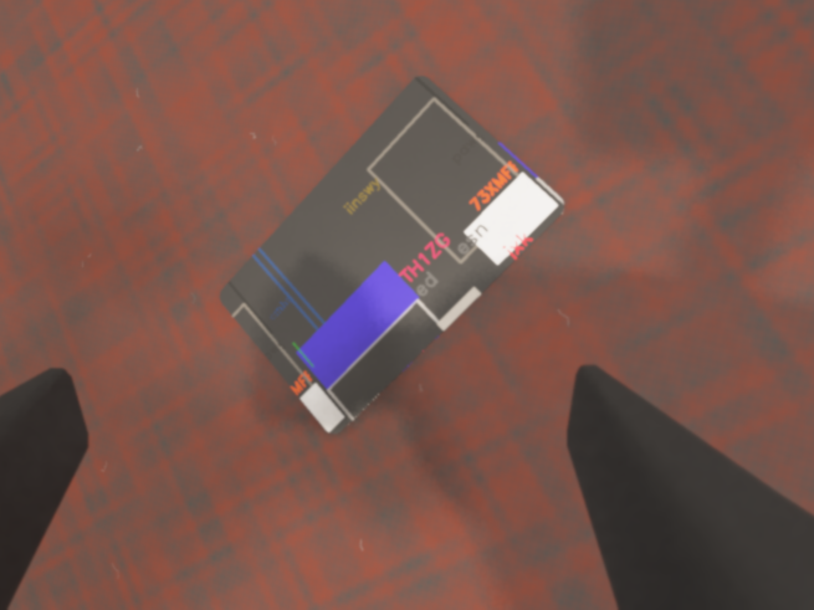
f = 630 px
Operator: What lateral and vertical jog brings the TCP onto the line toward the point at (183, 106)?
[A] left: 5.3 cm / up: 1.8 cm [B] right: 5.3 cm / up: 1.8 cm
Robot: [A] left: 5.3 cm / up: 1.8 cm
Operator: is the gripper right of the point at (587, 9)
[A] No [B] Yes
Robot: [A] No
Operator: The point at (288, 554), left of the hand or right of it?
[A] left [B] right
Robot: [A] left
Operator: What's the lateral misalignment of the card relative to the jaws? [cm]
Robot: Right: 1.0 cm
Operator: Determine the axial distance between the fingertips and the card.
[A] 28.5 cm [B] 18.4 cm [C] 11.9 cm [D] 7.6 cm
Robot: [D] 7.6 cm
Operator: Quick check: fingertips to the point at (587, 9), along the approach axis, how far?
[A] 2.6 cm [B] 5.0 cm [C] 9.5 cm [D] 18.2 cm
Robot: [C] 9.5 cm
